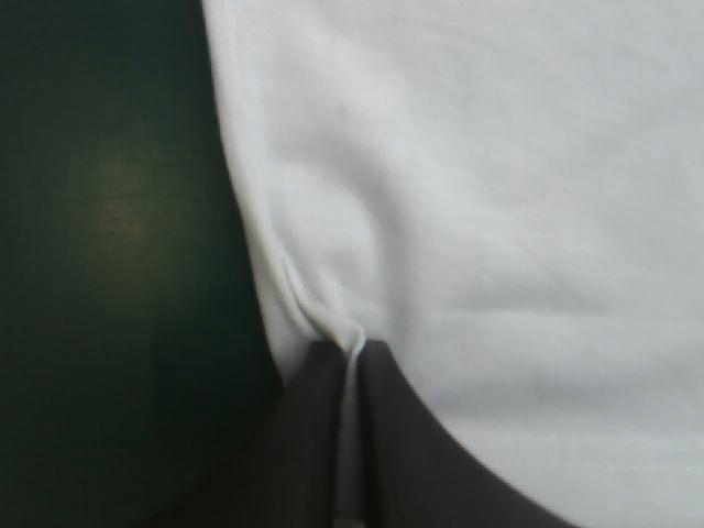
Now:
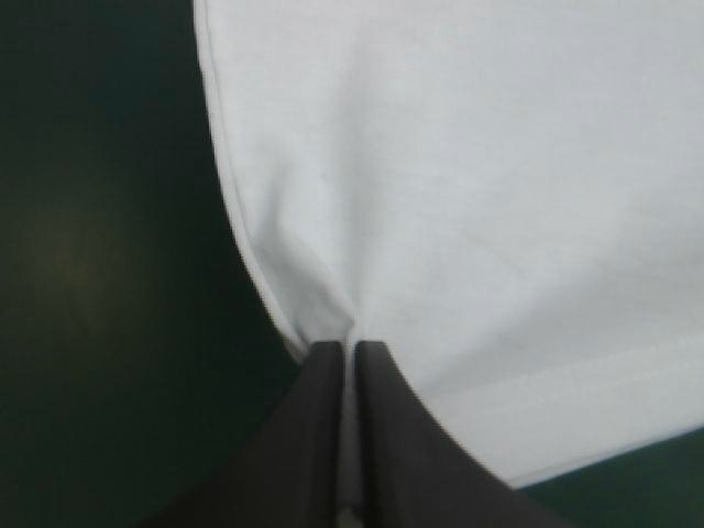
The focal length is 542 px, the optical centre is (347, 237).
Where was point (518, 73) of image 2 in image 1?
out of view
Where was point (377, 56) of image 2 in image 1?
out of view
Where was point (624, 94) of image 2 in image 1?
out of view
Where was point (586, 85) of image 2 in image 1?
out of view
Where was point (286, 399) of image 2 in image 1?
on the gripper
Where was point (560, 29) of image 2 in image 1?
out of view
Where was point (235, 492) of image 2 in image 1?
on the gripper
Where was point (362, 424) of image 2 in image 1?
on the gripper
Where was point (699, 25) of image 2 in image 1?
out of view
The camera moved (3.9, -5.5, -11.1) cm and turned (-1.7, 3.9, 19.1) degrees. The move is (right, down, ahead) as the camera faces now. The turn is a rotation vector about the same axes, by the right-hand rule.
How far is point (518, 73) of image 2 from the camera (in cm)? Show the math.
Match in image 1: out of view, so can't triangulate
Estimated depth ≈ 20.8 cm
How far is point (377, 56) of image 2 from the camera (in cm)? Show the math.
Match in image 1: out of view, so can't triangulate
Estimated depth ≈ 19.5 cm
